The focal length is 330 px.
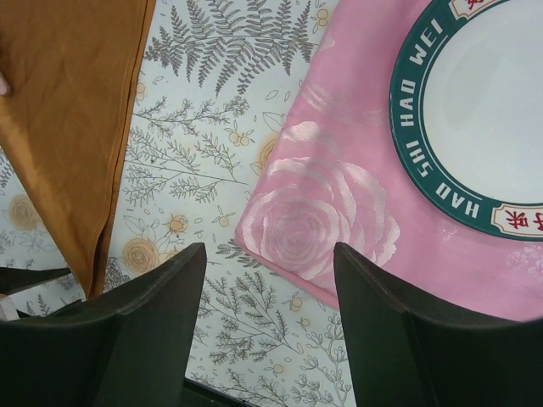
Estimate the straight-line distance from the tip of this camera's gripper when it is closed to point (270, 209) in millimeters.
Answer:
130

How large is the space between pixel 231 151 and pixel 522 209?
23.4 cm

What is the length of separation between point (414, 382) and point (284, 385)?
28.3 centimetres

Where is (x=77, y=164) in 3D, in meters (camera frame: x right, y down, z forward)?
(-0.197, -0.043, 0.335)

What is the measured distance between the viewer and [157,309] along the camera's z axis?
0.088 m

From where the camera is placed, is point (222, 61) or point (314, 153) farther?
point (222, 61)

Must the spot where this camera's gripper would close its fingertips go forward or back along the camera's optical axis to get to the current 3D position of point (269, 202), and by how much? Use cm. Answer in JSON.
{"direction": "forward", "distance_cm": 12.9}

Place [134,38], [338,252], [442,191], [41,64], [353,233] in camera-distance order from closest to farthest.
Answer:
1. [338,252]
2. [442,191]
3. [353,233]
4. [134,38]
5. [41,64]

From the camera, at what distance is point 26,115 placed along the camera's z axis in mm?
342

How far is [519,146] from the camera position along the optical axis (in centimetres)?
24.1

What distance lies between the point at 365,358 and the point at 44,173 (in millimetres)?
369

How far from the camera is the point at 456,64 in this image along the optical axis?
244mm

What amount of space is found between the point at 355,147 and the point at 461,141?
3.04 inches

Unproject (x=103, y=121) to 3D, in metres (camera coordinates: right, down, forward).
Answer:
(-0.164, -0.084, 0.323)

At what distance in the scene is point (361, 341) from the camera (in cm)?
10.3

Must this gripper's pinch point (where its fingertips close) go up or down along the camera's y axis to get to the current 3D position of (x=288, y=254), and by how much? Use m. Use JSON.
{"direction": "down", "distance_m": 0.021}

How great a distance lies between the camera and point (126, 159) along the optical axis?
32.5 centimetres

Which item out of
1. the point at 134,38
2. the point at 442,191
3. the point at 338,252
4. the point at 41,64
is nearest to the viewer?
the point at 338,252

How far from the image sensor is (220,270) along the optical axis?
1.036 feet

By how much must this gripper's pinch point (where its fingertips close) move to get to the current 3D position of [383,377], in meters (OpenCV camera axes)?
(0.029, 0.024, -0.066)

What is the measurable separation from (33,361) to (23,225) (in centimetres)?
39.3

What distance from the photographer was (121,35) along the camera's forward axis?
310 millimetres

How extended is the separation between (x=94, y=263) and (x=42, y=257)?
71 mm

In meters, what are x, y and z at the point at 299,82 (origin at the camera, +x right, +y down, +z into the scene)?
(0.024, -0.105, 0.281)

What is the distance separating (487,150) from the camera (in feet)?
0.805

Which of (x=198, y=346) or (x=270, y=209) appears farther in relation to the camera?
(x=198, y=346)

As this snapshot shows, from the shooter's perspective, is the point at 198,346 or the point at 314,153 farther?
the point at 198,346
